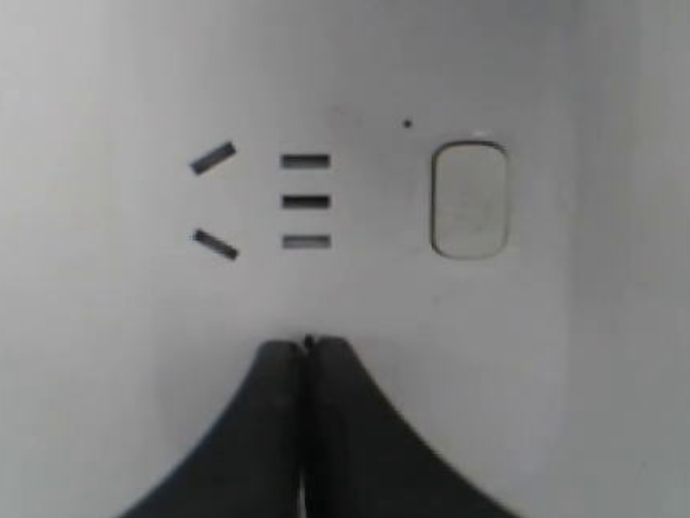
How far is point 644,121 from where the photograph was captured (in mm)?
144

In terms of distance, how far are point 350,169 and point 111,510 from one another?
0.294 feet

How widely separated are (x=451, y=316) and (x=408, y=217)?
18 millimetres

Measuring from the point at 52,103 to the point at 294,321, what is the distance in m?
0.062

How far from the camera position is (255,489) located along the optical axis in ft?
0.248

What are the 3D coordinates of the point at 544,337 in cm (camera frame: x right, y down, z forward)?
(3.2, 1.3, 13.1)

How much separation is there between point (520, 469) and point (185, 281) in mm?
65

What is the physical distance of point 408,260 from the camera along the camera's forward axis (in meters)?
0.127

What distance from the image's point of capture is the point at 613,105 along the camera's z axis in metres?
0.144

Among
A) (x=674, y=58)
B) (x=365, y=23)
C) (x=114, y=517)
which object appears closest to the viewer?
(x=365, y=23)

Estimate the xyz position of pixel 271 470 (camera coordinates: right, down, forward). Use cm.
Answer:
(-0.7, 2.1, 8.0)

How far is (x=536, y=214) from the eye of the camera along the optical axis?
126 millimetres

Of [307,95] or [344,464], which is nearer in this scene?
[344,464]

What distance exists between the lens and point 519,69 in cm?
12.1

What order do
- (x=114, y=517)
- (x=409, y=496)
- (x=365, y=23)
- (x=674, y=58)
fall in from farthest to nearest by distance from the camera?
(x=114, y=517) → (x=674, y=58) → (x=365, y=23) → (x=409, y=496)

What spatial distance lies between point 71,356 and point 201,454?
0.267ft

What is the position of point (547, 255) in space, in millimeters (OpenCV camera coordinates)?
(32, -1, 128)

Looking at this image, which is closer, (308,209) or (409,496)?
(409,496)

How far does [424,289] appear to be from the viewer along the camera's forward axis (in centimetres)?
12.8

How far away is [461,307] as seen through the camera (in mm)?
129

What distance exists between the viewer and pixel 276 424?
90 millimetres

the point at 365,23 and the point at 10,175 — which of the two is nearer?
the point at 365,23
